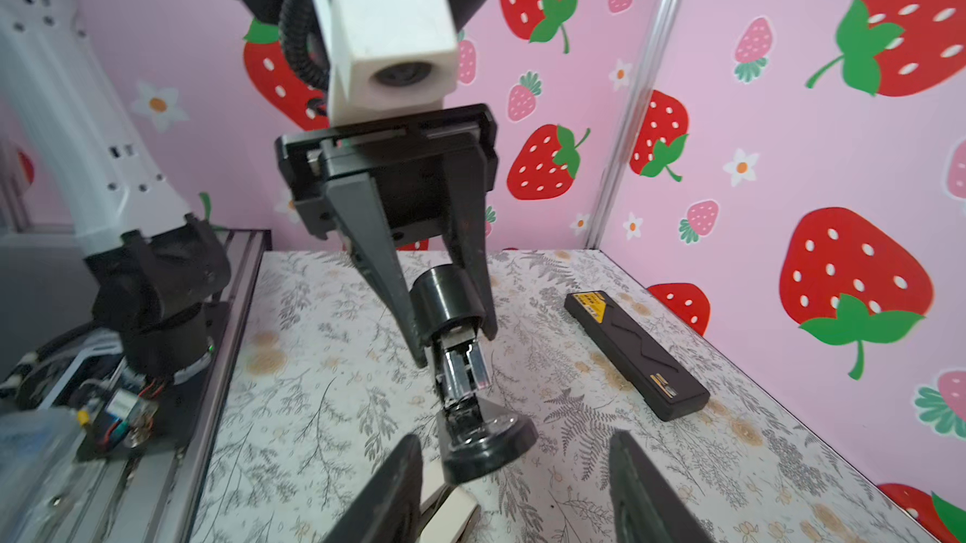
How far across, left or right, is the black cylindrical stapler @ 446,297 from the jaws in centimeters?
left 2.5

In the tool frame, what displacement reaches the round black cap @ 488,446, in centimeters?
left 0.8 / down 2.6 / forward 2.1

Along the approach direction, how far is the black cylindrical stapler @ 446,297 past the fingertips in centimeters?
5.9

